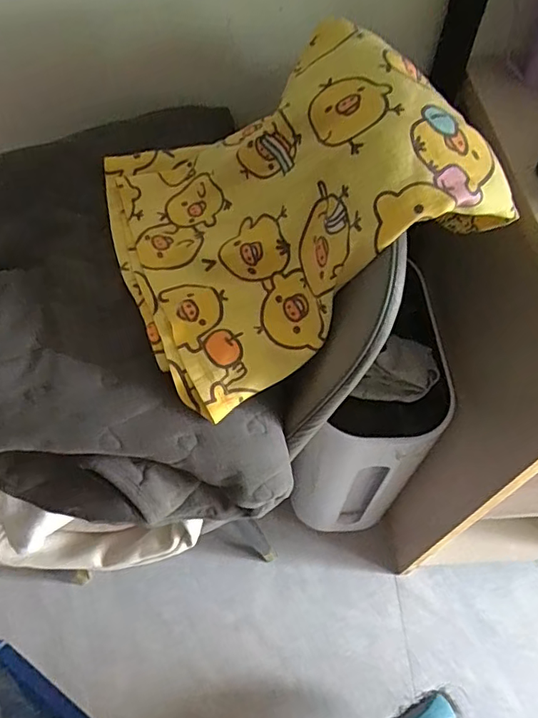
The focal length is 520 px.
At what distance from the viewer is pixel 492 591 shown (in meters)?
0.988

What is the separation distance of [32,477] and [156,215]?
0.272 meters

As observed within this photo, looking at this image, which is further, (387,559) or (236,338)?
(387,559)

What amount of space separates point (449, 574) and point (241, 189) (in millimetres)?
870

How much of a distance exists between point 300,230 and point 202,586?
0.812 metres

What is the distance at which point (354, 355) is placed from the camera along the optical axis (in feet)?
1.250

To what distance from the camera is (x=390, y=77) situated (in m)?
0.383

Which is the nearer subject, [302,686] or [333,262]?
[333,262]

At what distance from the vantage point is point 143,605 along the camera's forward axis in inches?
38.65

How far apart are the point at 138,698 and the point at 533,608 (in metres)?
0.736

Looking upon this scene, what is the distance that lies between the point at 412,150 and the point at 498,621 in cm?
93.1

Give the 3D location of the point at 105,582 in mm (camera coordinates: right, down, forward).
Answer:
(-312, 427, 995)

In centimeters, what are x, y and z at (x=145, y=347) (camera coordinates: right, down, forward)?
(-10.6, -1.0, 44.8)

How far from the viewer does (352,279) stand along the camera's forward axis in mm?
389

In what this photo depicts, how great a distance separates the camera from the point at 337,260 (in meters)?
0.375

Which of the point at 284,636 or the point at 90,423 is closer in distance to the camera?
the point at 90,423

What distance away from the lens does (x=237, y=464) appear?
0.415 m

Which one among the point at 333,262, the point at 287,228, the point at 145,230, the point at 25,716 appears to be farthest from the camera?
the point at 25,716

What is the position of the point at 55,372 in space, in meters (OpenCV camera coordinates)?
(-0.177, 0.012, 0.431)

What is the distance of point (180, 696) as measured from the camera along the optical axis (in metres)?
0.916

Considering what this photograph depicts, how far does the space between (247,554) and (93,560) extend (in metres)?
0.458

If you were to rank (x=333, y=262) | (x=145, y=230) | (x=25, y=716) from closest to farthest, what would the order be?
(x=333, y=262) → (x=145, y=230) → (x=25, y=716)

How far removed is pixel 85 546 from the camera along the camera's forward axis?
2.072 feet
